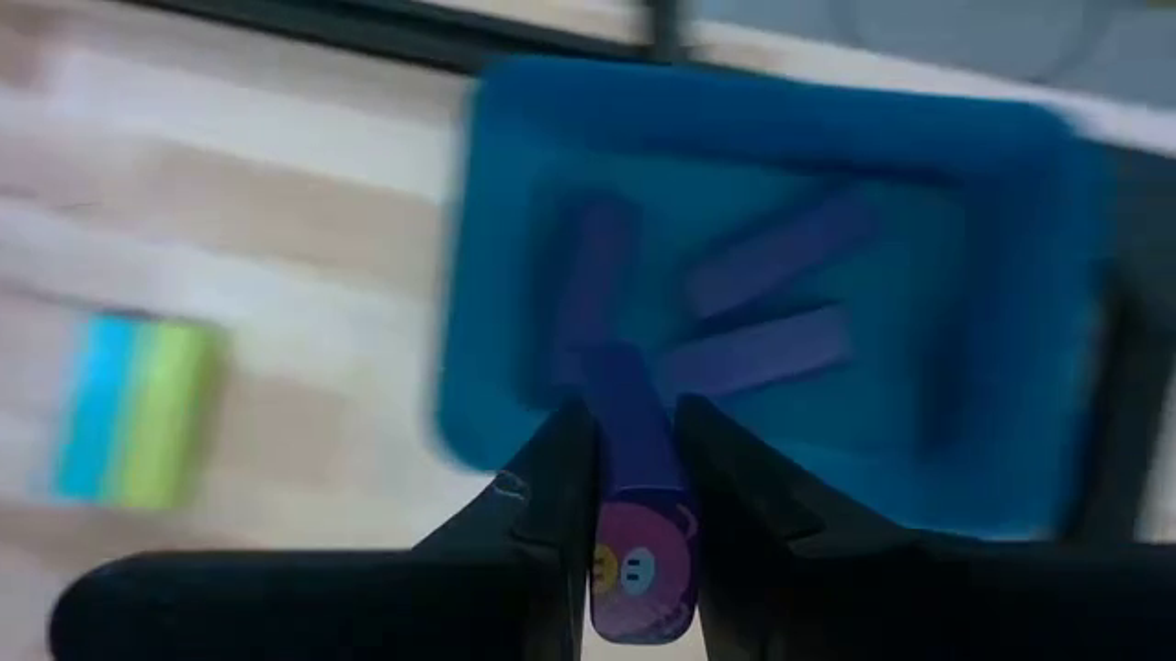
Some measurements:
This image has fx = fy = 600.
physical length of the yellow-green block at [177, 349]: 0.074m
